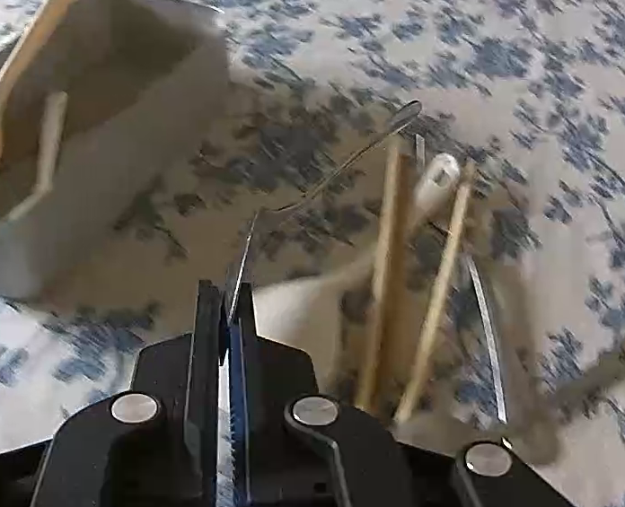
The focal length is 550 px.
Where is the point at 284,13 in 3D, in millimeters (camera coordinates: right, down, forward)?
(-19, -193, 418)

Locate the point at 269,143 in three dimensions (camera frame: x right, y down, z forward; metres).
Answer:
(-0.025, -0.064, 0.318)

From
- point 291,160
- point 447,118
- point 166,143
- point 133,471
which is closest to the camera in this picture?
point 133,471

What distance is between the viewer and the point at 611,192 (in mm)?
304

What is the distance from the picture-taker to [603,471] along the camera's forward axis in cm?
20.1

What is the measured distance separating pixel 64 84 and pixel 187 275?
188 millimetres

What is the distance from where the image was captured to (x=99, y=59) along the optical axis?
14.11 inches

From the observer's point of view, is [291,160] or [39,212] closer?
[39,212]

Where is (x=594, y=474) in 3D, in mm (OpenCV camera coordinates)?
(122, 97, 200)

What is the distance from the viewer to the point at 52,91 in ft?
1.10

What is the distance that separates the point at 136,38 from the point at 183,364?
32.2 centimetres

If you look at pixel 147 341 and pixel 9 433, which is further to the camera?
pixel 147 341

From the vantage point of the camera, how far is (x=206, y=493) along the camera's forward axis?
7.4 centimetres

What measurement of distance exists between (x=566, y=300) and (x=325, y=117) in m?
0.18

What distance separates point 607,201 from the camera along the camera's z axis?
0.980 ft

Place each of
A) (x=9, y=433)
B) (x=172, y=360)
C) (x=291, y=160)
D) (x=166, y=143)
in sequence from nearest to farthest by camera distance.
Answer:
1. (x=172, y=360)
2. (x=9, y=433)
3. (x=166, y=143)
4. (x=291, y=160)

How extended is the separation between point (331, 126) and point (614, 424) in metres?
0.23

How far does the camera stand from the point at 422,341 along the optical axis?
235 mm

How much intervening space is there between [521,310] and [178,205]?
0.18 meters

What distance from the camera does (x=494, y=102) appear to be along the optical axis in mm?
353

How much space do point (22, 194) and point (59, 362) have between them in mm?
114

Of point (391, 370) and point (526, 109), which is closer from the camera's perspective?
point (391, 370)

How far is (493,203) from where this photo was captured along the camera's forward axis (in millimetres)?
295
